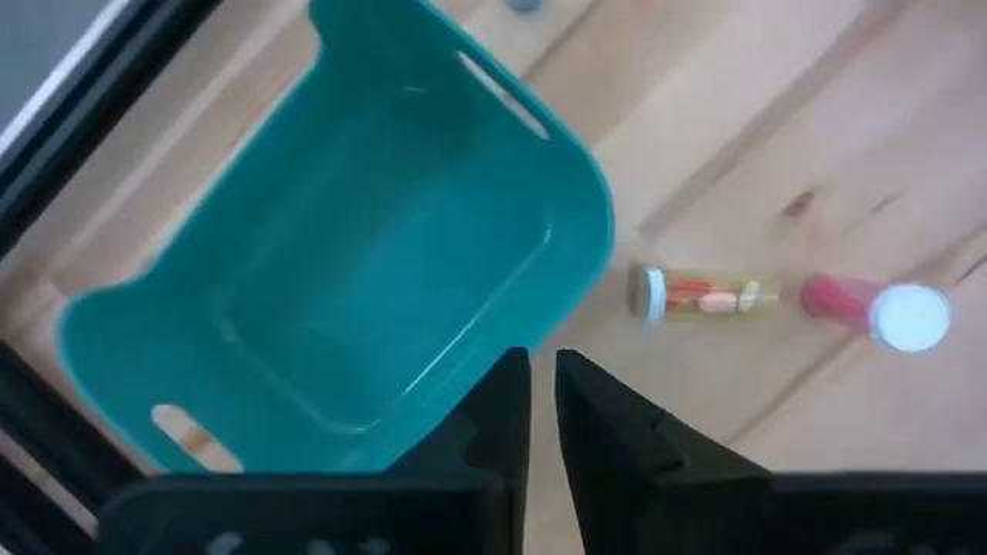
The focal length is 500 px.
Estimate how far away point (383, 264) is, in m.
0.275
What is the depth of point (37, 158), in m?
0.275
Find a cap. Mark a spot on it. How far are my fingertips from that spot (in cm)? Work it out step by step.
Where the fingertips would meet: pixel (544, 370), depth ≈ 11.0 cm
Cap: pixel (910, 307), depth ≈ 20.6 cm
Ahead = object depth - fingertip depth = 20.6 - 11.0 = 9.6 cm
Right of the fingertips ≈ 16.2 cm
Down from the fingertips ≈ -0.9 cm
Distance = √(ahead² + right² + down²) = √(9.6² + 16.2² + (-0.9)²) = 18.9 cm
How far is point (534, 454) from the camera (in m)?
0.281
